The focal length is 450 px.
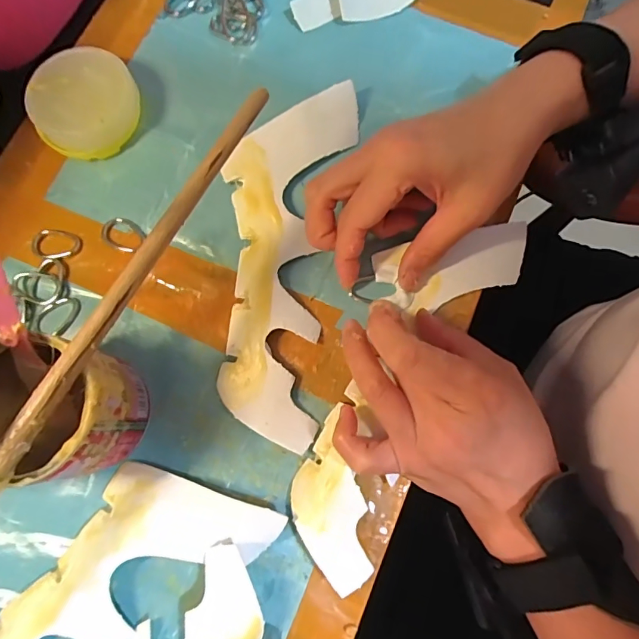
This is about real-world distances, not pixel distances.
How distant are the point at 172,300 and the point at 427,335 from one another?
0.152m

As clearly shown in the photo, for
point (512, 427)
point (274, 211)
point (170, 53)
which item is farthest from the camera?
point (170, 53)

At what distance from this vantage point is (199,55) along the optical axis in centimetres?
31.3

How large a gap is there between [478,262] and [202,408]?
18.6cm

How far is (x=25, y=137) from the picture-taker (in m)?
0.290

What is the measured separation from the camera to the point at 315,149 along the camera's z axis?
28.9 centimetres

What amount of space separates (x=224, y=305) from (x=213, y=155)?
91 millimetres

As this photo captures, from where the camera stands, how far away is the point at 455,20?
0.323 metres

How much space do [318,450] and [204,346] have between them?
0.090m

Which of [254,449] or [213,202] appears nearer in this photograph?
[254,449]

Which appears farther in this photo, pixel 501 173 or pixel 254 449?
pixel 254 449

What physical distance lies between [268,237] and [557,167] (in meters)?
0.170

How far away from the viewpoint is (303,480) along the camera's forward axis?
24.3cm

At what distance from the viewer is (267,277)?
0.873 ft

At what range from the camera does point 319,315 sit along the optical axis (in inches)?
10.66

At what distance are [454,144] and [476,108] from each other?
26mm

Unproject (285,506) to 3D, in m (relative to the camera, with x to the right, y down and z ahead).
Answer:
(-0.018, 0.102, 0.245)

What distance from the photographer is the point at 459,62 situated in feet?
1.025

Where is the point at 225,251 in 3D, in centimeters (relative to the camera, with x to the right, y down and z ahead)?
(-5.9, -4.2, 27.9)

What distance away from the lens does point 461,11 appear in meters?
0.323

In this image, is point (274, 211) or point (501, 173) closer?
point (501, 173)

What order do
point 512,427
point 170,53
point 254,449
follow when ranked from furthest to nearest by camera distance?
point 170,53 > point 254,449 > point 512,427

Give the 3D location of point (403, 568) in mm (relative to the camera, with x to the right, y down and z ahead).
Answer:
(89, 265, 476)
